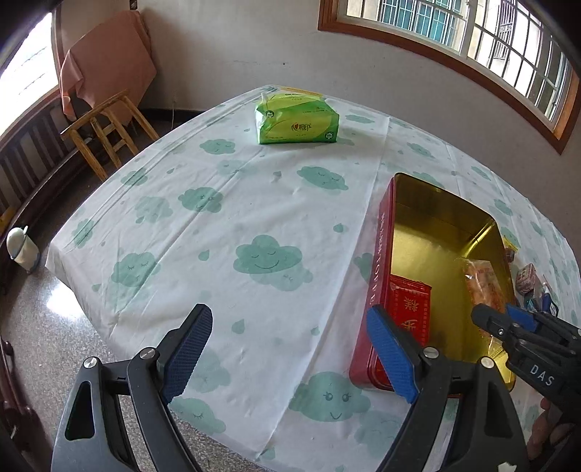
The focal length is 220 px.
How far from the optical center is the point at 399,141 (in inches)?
15.47

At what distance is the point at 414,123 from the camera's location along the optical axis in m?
0.926

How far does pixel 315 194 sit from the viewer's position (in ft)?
0.911

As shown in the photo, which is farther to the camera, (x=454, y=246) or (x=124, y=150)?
(x=124, y=150)

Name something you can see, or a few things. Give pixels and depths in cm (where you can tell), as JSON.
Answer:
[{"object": "green tissue pack", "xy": [298, 120], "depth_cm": 31.5}, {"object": "tin", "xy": [378, 254]}, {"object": "wooden chair", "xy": [105, 131]}, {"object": "red packet", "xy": [410, 309], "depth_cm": 18.1}, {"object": "pastry packet", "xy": [483, 283]}]

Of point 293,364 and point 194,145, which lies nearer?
point 293,364

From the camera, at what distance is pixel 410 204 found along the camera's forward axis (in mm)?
263

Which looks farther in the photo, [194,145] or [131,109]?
[131,109]

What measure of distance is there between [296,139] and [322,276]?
23.8 cm

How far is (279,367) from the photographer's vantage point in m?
0.165

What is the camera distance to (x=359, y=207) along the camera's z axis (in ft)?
0.884

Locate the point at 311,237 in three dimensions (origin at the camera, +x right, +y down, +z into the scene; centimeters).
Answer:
(2.4, -1.0, 23.9)

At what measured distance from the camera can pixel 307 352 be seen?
173mm

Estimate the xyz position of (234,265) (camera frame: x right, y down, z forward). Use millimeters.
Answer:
(-53, 19, 215)

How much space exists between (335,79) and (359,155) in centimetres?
98.7

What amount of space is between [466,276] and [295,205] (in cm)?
24.2

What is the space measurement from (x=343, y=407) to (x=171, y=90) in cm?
222.5

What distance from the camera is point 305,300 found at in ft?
0.655
